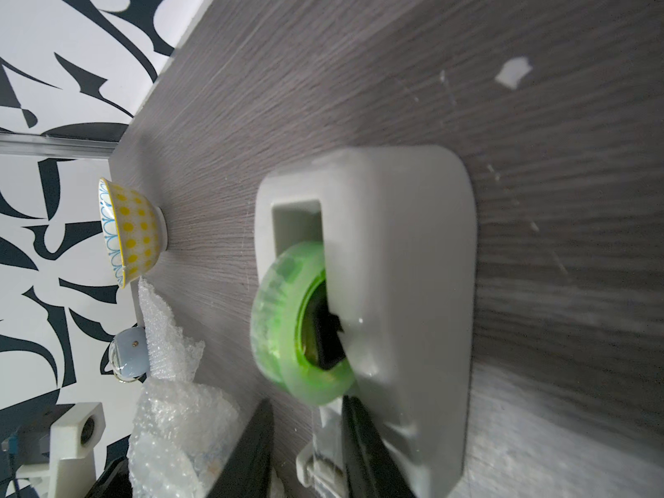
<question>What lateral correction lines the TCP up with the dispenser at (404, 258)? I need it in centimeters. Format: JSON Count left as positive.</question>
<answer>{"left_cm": -2.1}</answer>
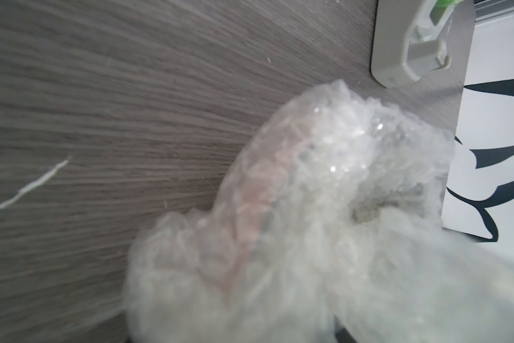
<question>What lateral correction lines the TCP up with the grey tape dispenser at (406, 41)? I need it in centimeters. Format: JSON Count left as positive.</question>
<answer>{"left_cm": -13.3}</answer>
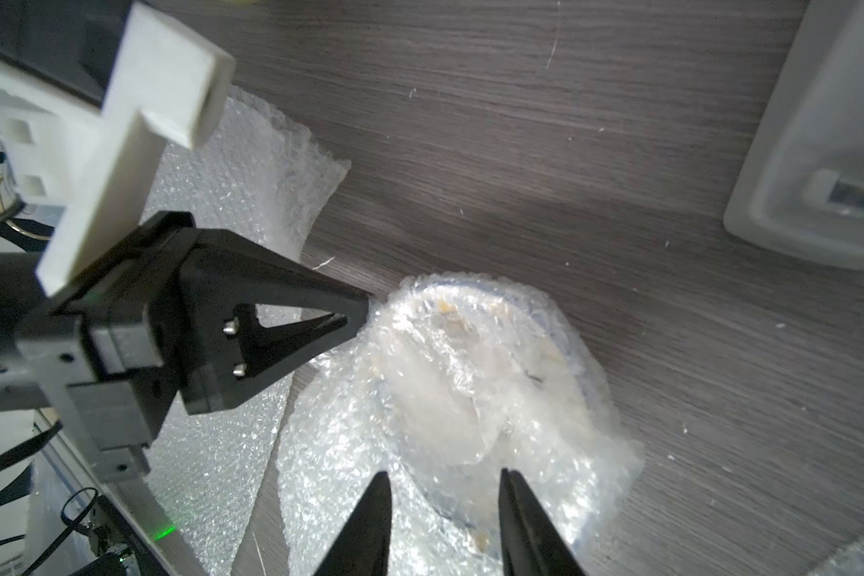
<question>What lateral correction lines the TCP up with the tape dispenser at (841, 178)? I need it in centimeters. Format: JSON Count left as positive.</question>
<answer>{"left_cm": -12.8}</answer>
